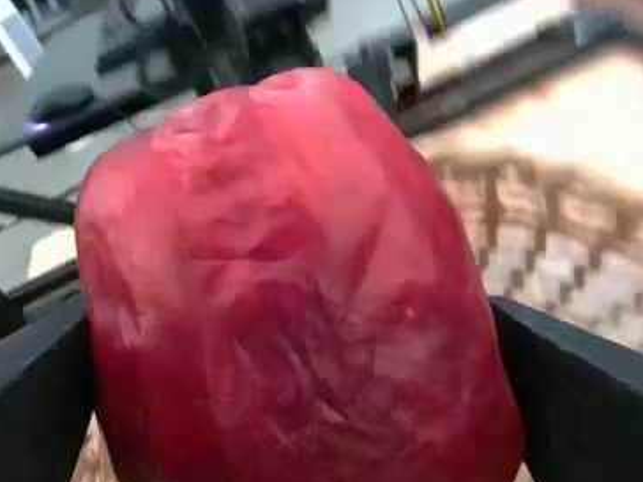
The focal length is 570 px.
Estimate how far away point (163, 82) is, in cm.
88.0
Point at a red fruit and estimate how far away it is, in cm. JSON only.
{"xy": [306, 408], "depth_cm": 7.8}
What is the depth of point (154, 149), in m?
0.09
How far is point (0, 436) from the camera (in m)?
0.07
